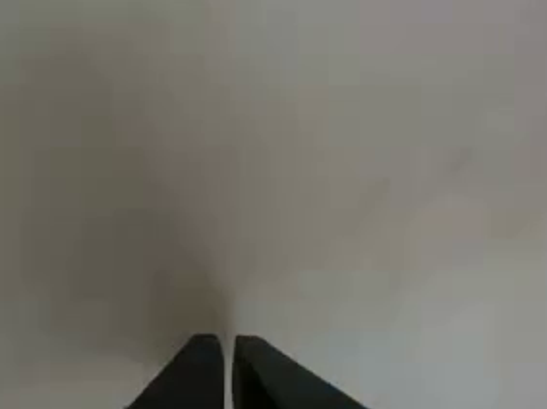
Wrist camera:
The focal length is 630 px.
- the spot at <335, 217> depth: 0.13 metres.
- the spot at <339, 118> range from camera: 0.12 metres.
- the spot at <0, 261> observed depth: 0.10 metres.
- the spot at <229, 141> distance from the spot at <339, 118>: 0.02 metres.
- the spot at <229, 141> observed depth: 0.11 metres.
